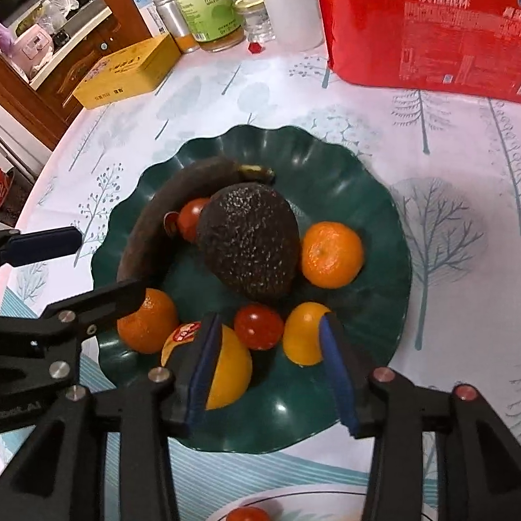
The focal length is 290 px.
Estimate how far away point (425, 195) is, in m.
0.193
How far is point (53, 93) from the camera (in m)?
0.827
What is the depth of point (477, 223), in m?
0.174
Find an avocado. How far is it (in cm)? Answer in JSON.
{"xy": [249, 240], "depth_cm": 15.2}
